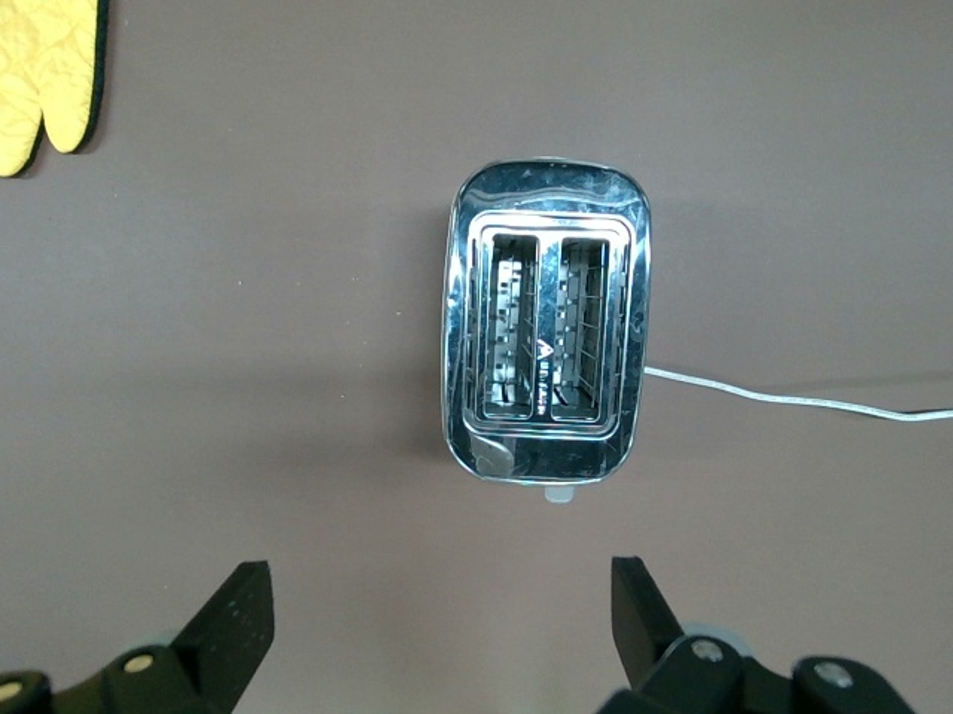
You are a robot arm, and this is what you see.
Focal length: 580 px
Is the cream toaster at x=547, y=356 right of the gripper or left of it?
right
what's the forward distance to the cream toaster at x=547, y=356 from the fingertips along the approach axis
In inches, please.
10.8 in
